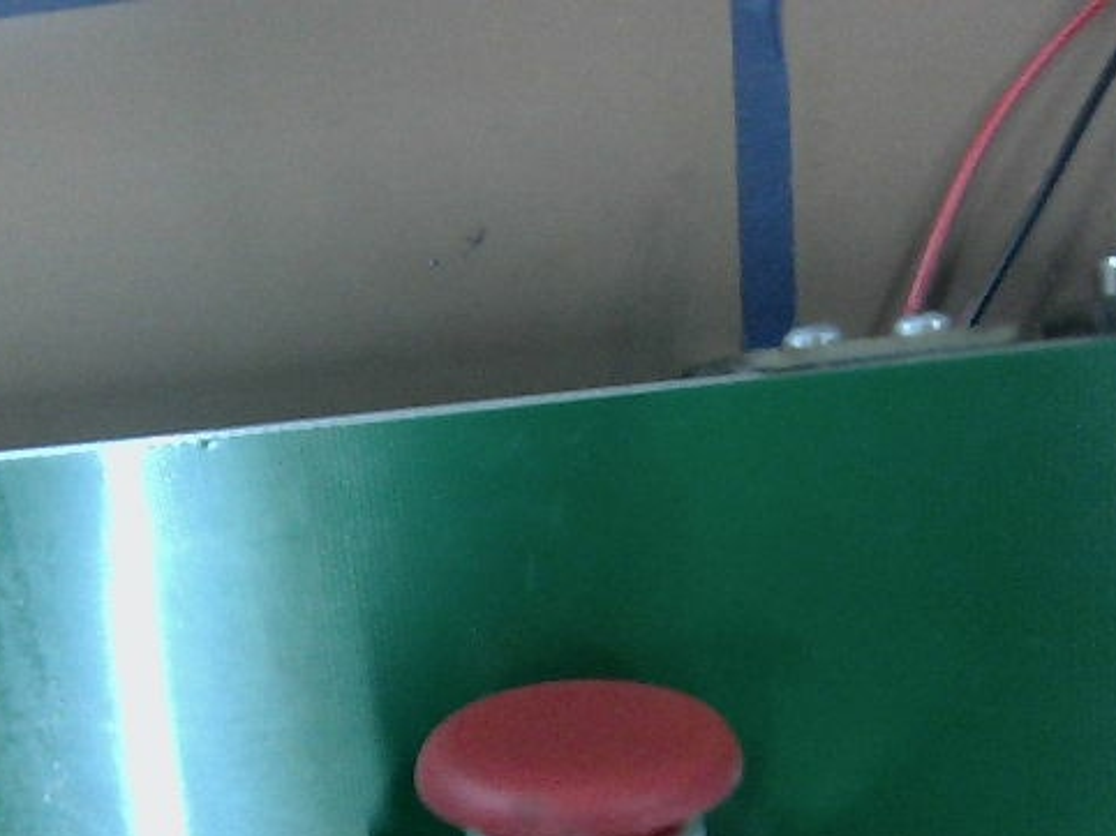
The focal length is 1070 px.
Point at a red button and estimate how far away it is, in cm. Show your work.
Location: (569, 772)
Edges: (417, 773), (740, 773)
Span in pixels = 740 - 417 = 323 px
Physical span ≈ 4.1 cm
Depth = focal length · physical span / span in pixels = 1070 · 4.1 / 323 = 13.6 cm
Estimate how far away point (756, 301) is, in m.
0.21
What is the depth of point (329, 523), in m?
0.15
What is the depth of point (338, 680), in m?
0.16
